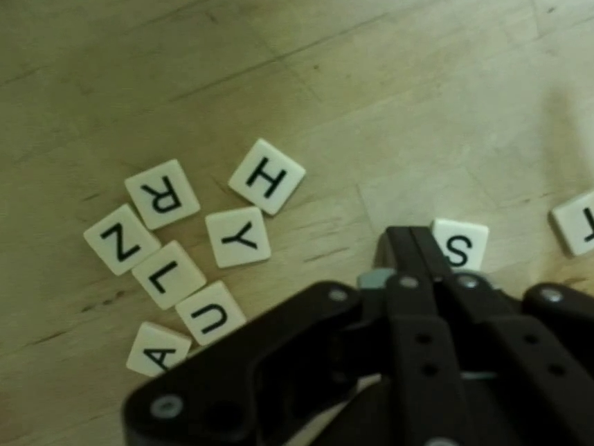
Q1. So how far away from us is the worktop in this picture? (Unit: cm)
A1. 15.8cm.

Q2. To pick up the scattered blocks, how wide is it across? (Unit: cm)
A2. 1.9cm.

